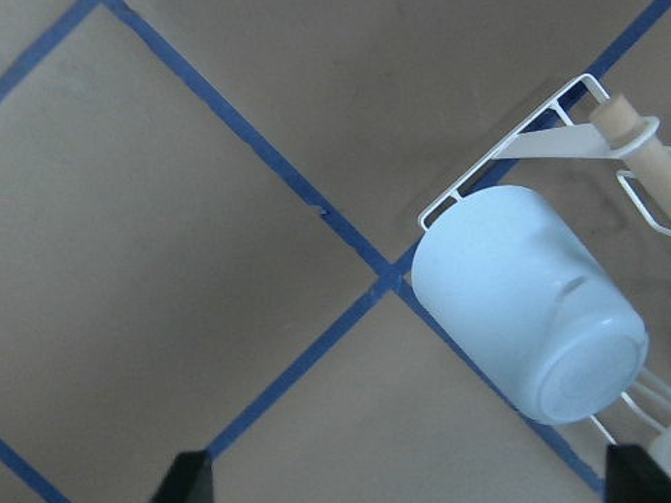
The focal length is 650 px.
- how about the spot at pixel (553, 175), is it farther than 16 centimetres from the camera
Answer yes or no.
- yes
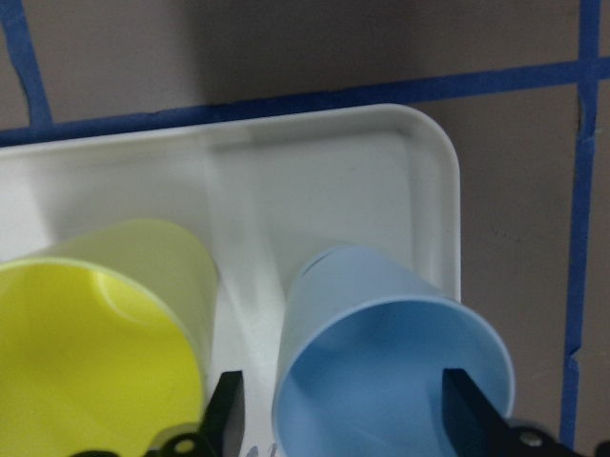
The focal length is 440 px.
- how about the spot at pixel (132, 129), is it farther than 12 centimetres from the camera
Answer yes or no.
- yes
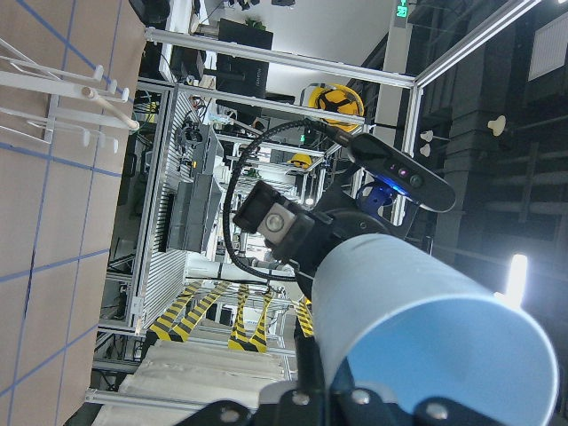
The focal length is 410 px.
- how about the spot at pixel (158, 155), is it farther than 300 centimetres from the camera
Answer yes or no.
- no
